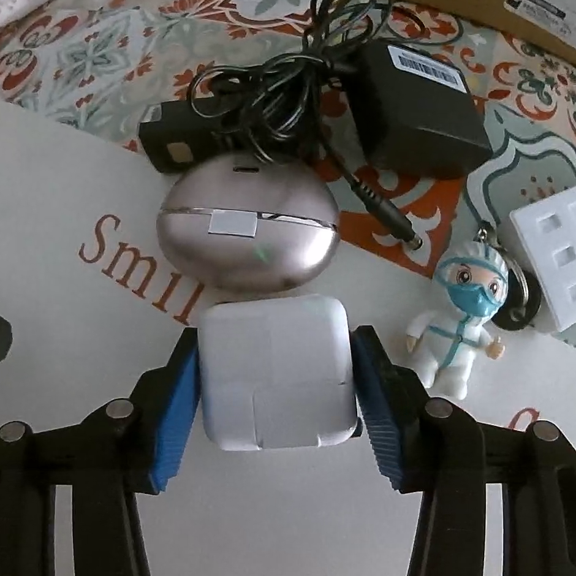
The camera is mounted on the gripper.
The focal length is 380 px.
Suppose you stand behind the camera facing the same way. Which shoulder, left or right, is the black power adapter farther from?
Left.
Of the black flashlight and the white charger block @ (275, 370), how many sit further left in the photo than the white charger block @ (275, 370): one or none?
One.
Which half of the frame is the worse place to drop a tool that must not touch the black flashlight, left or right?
Left.
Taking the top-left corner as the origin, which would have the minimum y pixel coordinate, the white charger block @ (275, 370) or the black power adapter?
The black power adapter.
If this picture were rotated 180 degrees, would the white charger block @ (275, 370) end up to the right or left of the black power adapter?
Right.
